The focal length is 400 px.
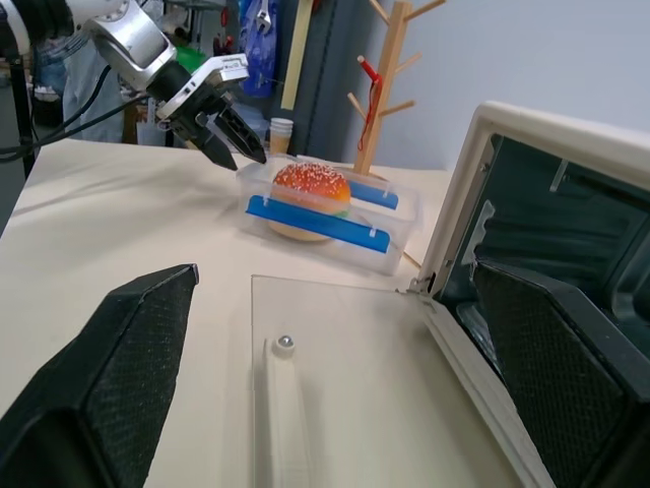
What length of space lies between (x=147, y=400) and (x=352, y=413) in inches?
7.72

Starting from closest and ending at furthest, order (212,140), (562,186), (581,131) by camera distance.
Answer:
(581,131), (562,186), (212,140)

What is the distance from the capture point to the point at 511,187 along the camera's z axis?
296 mm

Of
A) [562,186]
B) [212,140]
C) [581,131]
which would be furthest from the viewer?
[212,140]

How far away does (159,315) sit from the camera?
8.0cm

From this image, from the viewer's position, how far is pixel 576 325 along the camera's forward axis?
6.6cm

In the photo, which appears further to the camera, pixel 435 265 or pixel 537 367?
pixel 435 265

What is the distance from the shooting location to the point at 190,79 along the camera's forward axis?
40.6cm

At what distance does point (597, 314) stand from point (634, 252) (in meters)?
0.365

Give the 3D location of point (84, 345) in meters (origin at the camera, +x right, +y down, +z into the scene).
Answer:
(-0.037, 0.016, 0.063)

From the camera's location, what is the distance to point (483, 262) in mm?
98

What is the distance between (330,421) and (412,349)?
0.104m

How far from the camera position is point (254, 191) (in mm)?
404

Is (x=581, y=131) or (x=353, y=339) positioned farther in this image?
(x=353, y=339)

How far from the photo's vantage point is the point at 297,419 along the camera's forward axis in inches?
9.14

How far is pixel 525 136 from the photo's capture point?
244 millimetres

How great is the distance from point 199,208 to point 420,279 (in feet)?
0.911

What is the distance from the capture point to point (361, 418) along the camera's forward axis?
0.242 m

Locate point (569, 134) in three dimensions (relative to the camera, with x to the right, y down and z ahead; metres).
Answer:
(0.132, -0.057, 0.208)

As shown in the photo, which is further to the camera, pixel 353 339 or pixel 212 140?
pixel 212 140

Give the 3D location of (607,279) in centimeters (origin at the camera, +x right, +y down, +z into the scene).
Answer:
(26.6, 3.3, 36.3)

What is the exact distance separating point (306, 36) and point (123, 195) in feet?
2.658

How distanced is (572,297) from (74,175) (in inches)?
21.68
